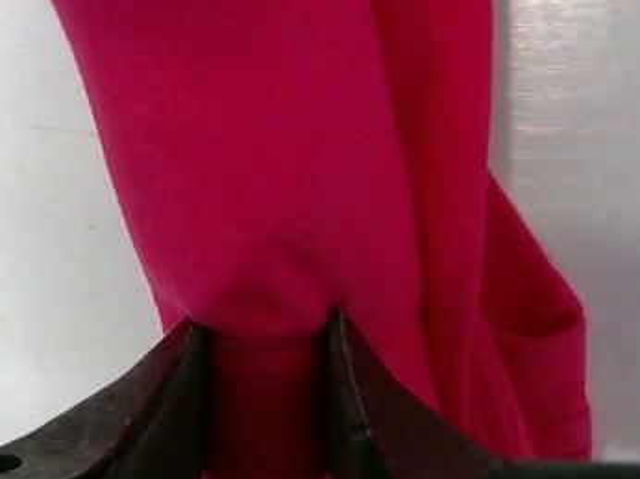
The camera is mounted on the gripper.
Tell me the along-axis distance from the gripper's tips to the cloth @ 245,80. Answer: About 2.0 cm.
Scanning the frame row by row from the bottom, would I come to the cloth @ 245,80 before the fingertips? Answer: No.
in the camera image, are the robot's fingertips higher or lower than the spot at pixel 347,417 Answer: Higher.
